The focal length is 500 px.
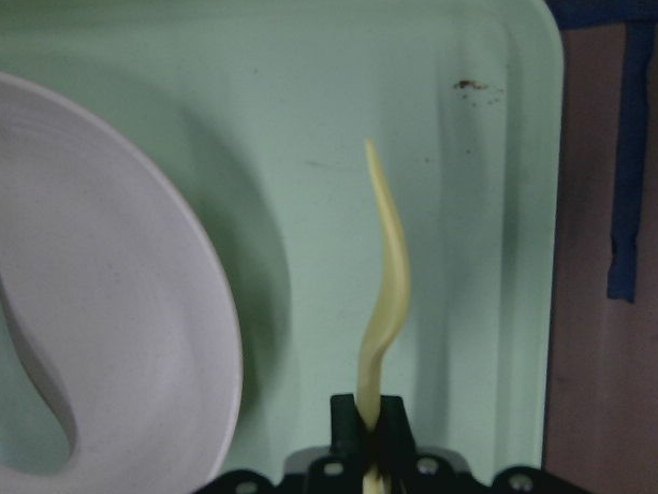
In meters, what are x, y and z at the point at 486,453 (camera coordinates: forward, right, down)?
(0.205, 0.065, 0.085)

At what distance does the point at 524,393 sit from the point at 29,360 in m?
0.202

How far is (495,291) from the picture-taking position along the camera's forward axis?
0.191 m

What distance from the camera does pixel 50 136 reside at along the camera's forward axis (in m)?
0.181

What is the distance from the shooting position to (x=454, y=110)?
17.8 centimetres

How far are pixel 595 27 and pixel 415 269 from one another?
10.5cm

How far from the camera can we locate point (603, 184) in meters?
0.181

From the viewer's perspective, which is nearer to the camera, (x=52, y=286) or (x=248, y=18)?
(x=248, y=18)

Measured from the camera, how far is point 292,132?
183 mm

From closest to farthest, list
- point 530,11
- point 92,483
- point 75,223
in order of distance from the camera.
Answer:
point 530,11 < point 75,223 < point 92,483

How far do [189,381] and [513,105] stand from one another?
164 mm

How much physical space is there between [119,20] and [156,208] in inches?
2.67

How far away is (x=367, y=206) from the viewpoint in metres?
0.187

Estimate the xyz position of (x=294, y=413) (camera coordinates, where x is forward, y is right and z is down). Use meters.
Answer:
(0.207, -0.014, 0.069)

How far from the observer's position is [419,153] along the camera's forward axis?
182mm

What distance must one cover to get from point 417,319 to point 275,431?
76mm

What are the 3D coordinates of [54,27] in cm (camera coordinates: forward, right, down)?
(17.9, -9.9, -7.9)

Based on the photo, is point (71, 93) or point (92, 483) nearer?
point (71, 93)

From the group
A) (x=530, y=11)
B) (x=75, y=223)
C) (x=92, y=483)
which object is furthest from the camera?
(x=92, y=483)

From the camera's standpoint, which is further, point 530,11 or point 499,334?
point 499,334

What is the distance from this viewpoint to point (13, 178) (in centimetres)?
18.9

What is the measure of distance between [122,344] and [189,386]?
3.2 centimetres

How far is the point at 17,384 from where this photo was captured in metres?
0.205
